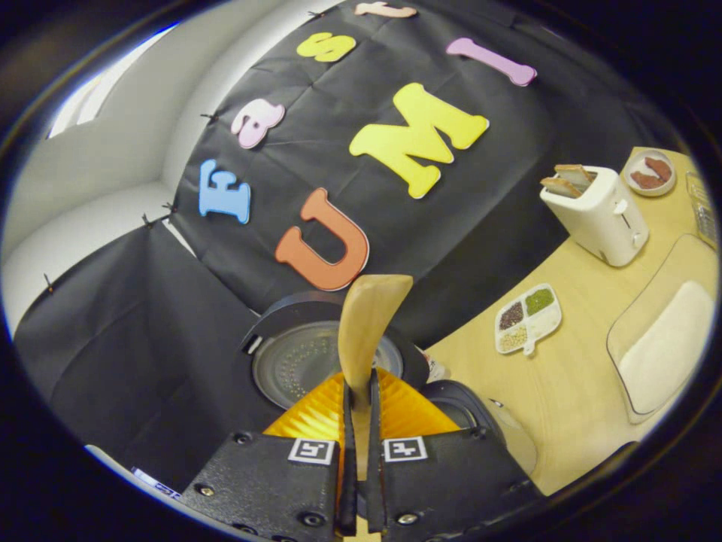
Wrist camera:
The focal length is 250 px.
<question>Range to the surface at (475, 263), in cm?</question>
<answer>63.7 cm or so.</answer>
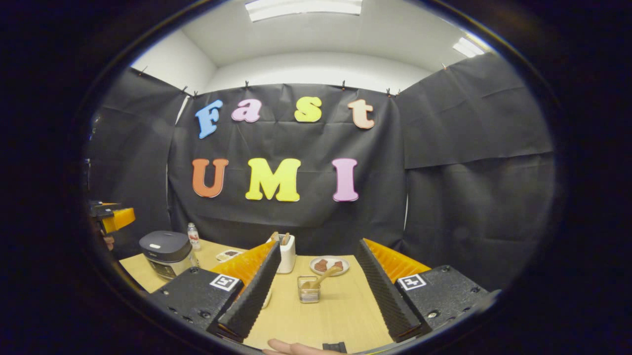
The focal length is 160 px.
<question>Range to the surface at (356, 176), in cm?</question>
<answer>99.3 cm or so.</answer>
